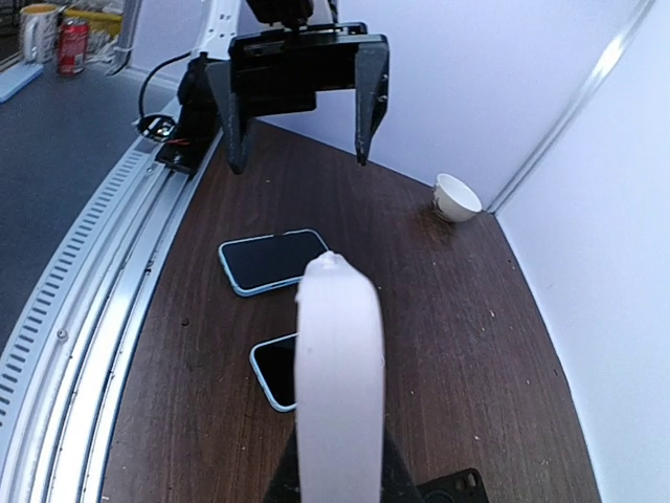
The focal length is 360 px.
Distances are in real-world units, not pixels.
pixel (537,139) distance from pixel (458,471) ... 0.804 metres
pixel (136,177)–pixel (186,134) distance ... 0.122 metres
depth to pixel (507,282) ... 0.688 metres
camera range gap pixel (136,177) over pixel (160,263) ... 0.063 metres
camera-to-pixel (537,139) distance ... 0.802 metres
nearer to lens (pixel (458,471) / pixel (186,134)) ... Pixel (458,471)
